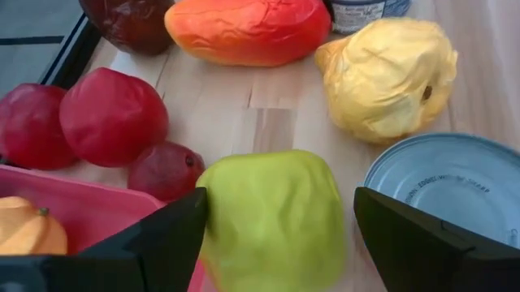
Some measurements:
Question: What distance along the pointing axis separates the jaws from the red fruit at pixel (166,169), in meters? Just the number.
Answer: 0.042

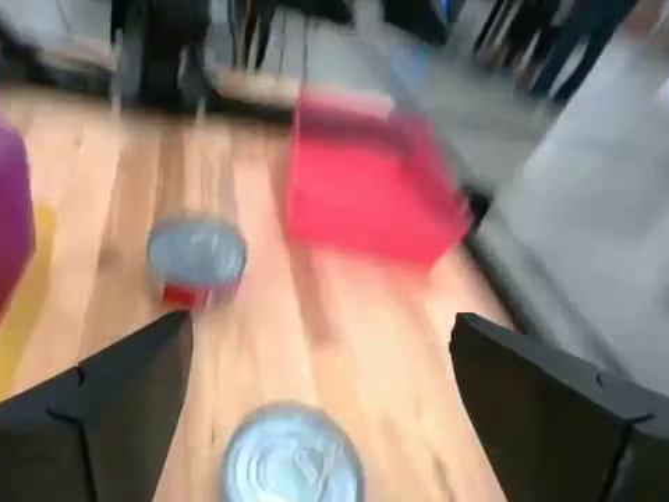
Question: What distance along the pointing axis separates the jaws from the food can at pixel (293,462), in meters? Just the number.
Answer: 0.115

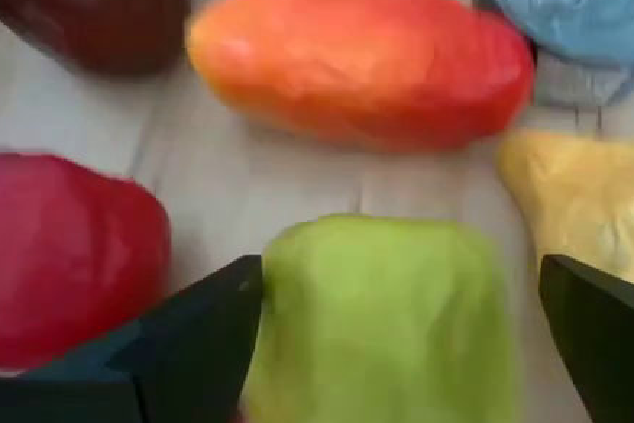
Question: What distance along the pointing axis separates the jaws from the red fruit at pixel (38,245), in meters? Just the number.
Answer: 0.006

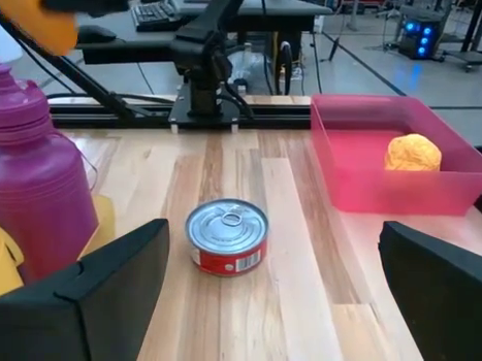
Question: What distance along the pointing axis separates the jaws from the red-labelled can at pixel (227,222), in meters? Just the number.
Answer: 0.215

